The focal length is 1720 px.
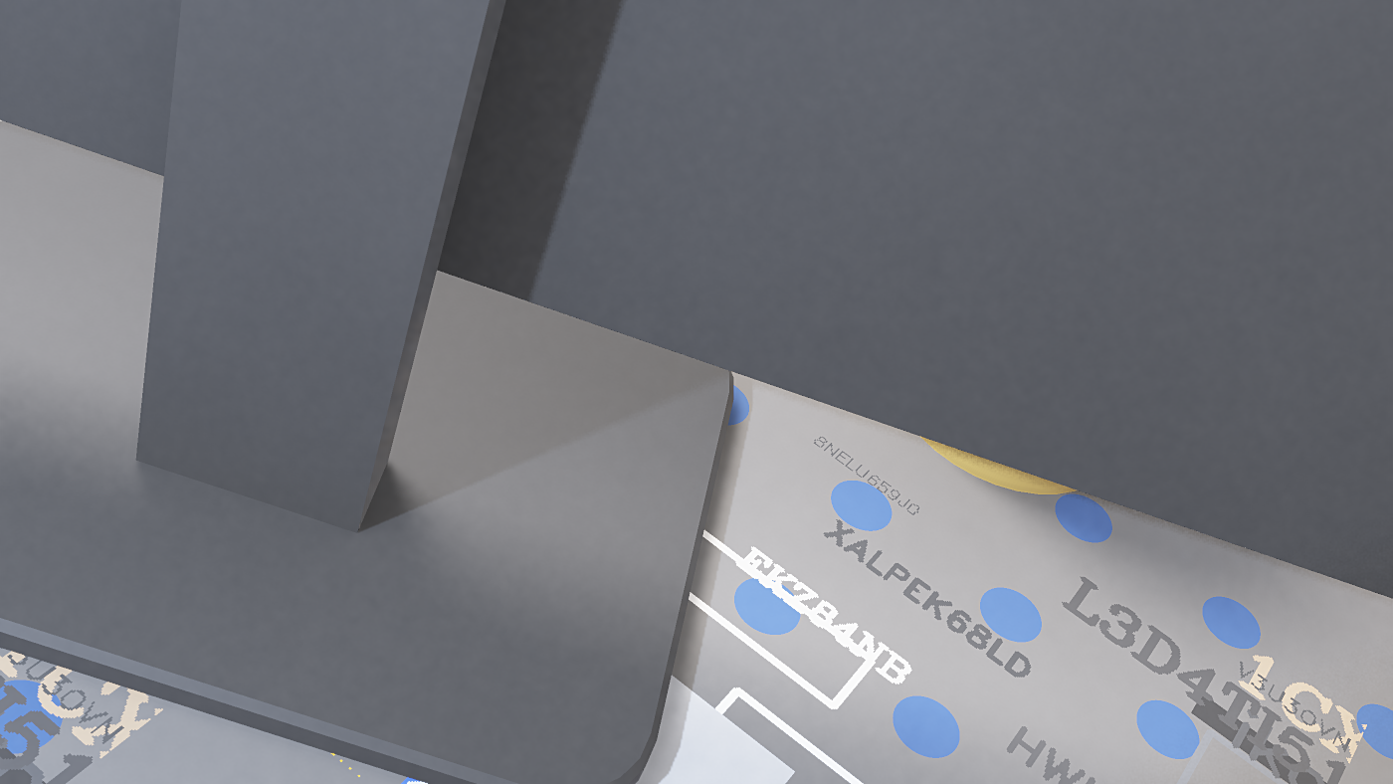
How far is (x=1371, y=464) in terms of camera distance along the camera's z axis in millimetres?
380

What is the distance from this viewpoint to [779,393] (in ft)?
1.658

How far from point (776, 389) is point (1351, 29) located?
0.742 ft

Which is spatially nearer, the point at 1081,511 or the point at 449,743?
the point at 449,743

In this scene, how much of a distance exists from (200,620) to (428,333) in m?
0.112

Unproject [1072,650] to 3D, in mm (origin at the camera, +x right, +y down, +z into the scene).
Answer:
(103, 71, 470)

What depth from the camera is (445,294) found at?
1.570ft

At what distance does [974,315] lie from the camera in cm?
37.1

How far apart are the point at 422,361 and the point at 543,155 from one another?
0.371 ft

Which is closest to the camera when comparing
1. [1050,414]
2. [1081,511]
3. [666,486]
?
[1050,414]

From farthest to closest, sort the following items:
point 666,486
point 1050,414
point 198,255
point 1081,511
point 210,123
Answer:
point 1081,511 → point 666,486 → point 1050,414 → point 198,255 → point 210,123

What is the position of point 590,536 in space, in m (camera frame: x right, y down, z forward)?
(-0.027, 0.037, 0.434)

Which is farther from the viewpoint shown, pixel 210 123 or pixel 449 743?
pixel 449 743

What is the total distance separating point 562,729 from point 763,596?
0.079 meters

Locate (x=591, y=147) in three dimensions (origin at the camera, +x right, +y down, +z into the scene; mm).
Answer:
(-22, -51, 358)

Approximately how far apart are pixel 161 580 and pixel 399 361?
0.252ft

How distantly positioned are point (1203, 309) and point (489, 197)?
15.3cm

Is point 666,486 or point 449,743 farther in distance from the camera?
point 666,486

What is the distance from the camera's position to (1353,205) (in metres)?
0.336

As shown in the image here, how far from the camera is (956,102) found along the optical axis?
0.336 metres

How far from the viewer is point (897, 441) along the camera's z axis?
506mm

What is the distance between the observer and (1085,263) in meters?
0.357

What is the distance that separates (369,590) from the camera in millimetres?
403
